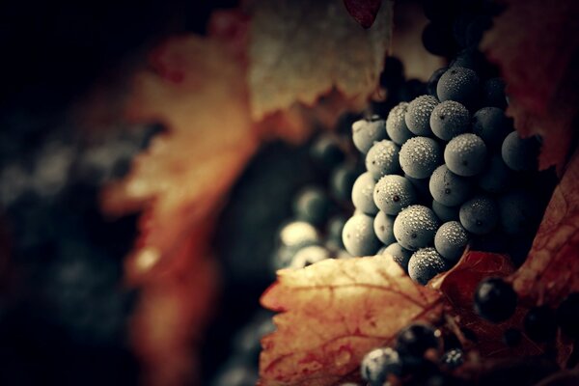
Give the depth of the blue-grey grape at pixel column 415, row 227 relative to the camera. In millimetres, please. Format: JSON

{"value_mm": 176}

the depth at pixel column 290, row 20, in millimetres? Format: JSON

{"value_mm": 237}

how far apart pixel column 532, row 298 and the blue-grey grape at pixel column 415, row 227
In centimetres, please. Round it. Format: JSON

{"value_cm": 4}

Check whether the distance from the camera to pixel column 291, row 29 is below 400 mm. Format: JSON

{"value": true}

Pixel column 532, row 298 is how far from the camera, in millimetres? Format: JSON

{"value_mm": 160}

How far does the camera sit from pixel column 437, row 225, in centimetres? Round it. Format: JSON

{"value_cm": 18}

